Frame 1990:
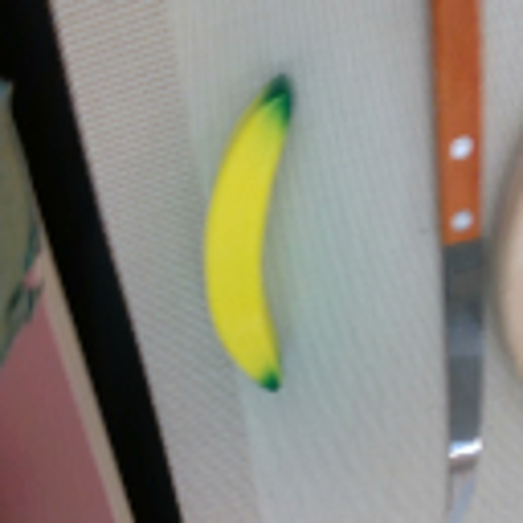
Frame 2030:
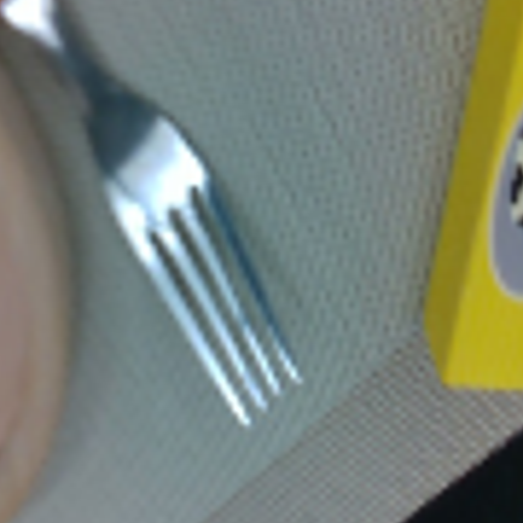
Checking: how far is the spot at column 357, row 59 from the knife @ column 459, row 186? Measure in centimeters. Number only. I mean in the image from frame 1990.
6.0
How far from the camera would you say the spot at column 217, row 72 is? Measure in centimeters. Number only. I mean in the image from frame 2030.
16.9
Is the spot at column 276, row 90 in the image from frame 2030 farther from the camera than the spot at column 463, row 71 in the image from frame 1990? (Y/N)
N
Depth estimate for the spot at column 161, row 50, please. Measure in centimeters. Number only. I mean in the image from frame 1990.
19.9
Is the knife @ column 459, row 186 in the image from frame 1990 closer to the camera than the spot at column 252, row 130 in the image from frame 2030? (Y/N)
N
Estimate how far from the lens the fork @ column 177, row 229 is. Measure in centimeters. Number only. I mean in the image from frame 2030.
17.9
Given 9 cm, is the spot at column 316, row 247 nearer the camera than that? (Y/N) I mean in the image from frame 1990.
N
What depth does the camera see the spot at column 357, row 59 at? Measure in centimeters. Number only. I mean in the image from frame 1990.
20.3
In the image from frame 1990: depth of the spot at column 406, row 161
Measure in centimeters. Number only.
21.6
